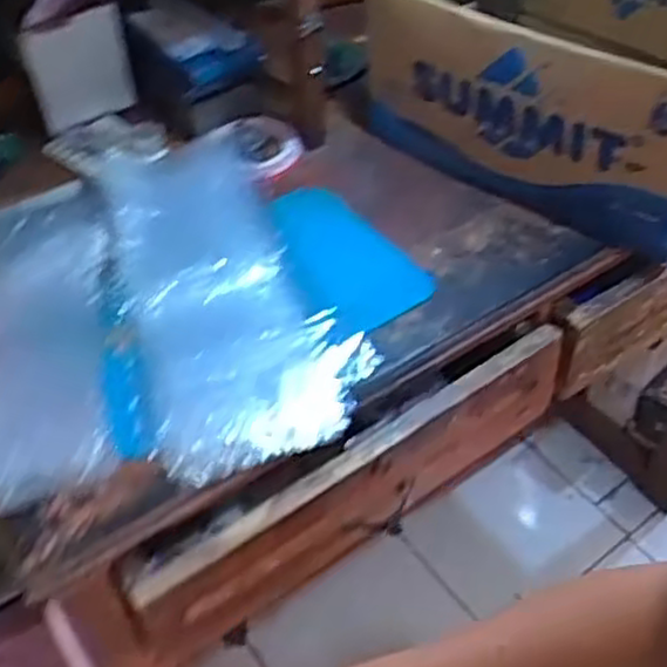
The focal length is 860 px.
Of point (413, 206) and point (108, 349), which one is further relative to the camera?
point (413, 206)

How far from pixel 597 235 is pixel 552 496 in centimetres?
82.3

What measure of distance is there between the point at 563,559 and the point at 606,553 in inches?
2.96

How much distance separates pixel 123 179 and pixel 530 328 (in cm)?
40.5

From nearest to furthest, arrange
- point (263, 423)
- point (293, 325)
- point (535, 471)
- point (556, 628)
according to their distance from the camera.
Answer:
point (556, 628), point (263, 423), point (293, 325), point (535, 471)

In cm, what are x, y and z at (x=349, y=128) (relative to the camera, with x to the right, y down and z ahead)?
(1.7, -21.4, 89.2)

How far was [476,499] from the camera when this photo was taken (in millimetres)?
1457

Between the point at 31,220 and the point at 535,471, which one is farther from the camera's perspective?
the point at 535,471

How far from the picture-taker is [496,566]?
1373mm

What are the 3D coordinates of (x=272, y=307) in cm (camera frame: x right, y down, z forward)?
(-5.0, -2.2, 72.0)

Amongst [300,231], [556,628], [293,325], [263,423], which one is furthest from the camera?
[300,231]

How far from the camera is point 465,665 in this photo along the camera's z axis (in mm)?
402

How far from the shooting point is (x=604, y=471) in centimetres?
150.0

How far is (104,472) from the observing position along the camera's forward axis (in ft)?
2.04

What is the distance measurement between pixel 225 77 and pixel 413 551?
0.81 meters

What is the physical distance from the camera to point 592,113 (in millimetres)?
686

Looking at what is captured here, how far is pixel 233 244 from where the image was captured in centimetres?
77.1

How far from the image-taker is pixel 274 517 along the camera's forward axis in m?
0.63

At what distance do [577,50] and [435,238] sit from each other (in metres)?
0.21

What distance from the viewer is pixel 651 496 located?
4.783 ft

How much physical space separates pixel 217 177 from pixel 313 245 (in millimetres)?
129

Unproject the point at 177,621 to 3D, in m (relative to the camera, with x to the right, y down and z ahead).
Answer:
(-0.110, 0.204, 0.634)

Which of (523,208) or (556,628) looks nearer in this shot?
(556,628)
